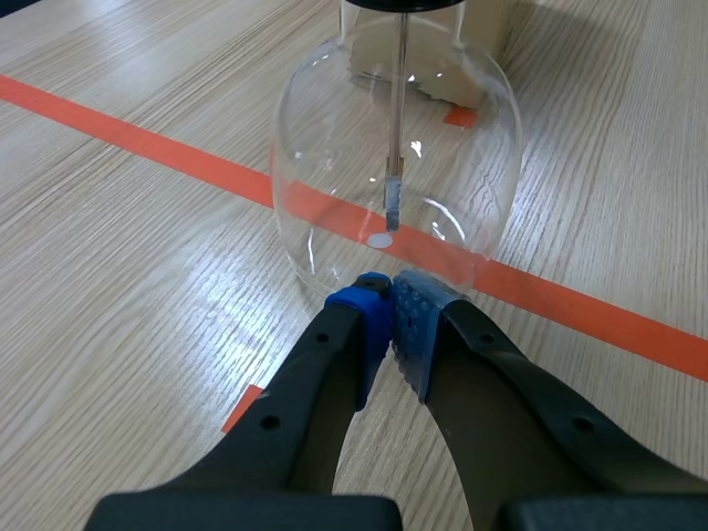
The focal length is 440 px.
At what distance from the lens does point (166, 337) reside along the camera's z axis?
0.588ft

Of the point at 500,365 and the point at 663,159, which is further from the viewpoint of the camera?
the point at 663,159

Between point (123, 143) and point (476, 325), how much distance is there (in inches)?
9.71

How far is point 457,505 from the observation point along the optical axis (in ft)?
0.463

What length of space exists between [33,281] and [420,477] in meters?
0.188

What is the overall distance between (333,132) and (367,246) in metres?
0.091

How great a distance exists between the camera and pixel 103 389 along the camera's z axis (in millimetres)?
166

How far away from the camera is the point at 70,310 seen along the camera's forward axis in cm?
18.7

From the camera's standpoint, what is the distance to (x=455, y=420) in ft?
0.317

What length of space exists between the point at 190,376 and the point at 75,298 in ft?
0.230

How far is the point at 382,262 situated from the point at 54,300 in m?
0.146

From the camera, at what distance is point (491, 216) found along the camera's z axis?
21.8cm

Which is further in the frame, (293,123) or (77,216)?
(293,123)

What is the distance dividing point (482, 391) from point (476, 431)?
0.010 metres

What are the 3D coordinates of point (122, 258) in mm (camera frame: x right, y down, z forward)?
(-111, -8, 204)

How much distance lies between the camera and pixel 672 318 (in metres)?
0.182

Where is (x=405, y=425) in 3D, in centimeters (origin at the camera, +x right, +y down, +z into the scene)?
(1.7, 5.5, 15.7)

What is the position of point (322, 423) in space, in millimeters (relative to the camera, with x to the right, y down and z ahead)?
(-6, 25, 74)

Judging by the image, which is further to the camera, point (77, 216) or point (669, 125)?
point (669, 125)

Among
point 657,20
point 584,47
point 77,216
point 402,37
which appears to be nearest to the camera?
point 402,37

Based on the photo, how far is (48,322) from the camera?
18.4 centimetres

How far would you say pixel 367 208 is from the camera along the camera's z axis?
219 millimetres

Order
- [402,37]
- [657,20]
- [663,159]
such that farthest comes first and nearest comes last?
[657,20]
[663,159]
[402,37]
